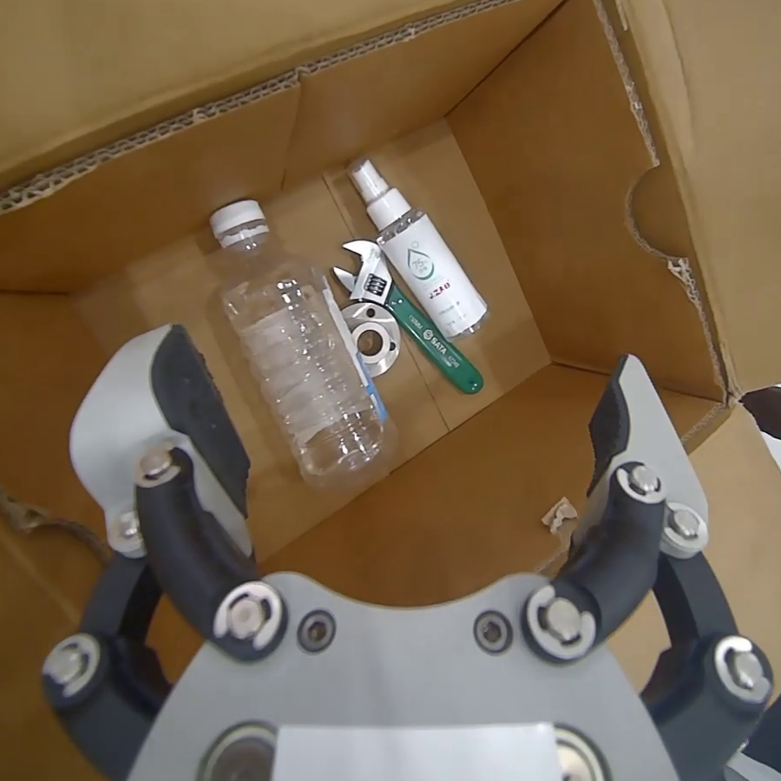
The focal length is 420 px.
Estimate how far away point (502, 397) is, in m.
0.331
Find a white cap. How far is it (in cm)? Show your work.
Pixel: (233, 215)
Edge pixels: (213, 230), (263, 211)
Span in the image = √((263 - 213)² + (230 - 211)²) = 53 px
Physical span ≈ 3.0 cm
Distance from the camera = focal length × physical span / span in the image = 420 × 3.0 / 53 = 23.8 cm
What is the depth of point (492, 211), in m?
0.305
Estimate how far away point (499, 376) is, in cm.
32.9
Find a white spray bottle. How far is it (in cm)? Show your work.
Pixel: (418, 253)
Edge pixels: (357, 162), (471, 333)
Span in the image = √((471 - 357)² + (333 - 162)²) = 206 px
Physical span ≈ 13.4 cm
Distance from the camera = focal length × physical span / span in the image = 420 × 13.4 / 206 = 27.3 cm
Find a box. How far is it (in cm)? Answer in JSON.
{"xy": [677, 173], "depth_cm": 18.7}
